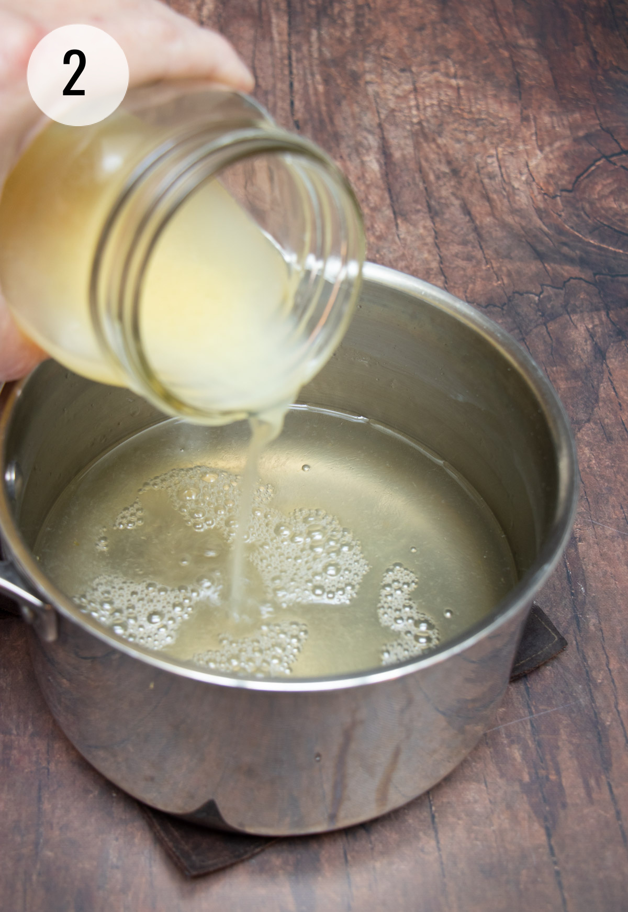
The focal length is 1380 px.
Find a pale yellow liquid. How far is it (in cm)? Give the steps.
Location: (302, 556)
Edge pixels: (39, 538), (509, 556)
Size in the image = sqrt((509 - 39)**2 + (556 - 538)**2) = 470 px
True size ~ 16.1 cm
Depth = focal length * true size / size in the image = 1380 * 16.1 / 470 = 47.3 cm
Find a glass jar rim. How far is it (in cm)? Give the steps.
Location: (152, 220)
Edge pixels: (109, 354), (261, 110)
Size in the image = sqrt((261 - 109)**2 + (354 - 110)**2) = 287 px
True size ~ 7.2 cm
Depth = focal length * true size / size in the image = 1380 * 7.2 / 287 = 34.6 cm
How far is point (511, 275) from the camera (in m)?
0.57
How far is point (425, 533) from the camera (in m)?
0.49
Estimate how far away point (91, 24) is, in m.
0.38
